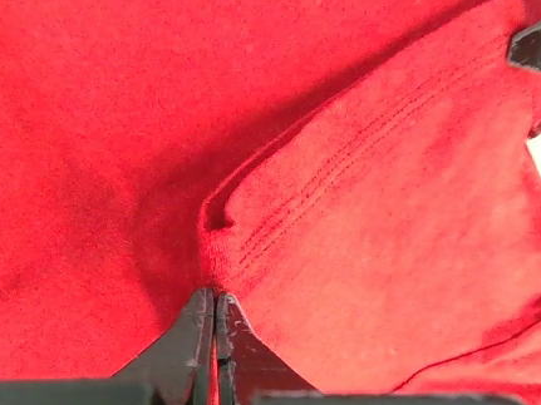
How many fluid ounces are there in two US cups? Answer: There are 16 fluid ounces in two US cups.
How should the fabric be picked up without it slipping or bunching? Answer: Pinch it firmly near the stitched edge and lift it slowly.
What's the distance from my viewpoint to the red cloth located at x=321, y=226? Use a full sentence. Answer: From the viewpoint of this photo, the red cloth located at x=321, y=226 is 204 mm away.
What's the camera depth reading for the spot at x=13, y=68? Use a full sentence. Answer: The depth at the spot at x=13, y=68 is 163 mm.
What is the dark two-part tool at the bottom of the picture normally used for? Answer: Gripping and holding things
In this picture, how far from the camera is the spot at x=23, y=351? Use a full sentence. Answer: The depth at the spot at x=23, y=351 is 173 mm.
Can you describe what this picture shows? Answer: Dark gripper fingers are at the folded, double-stitched edge of a piece of red fabric, with more red fabric around it.
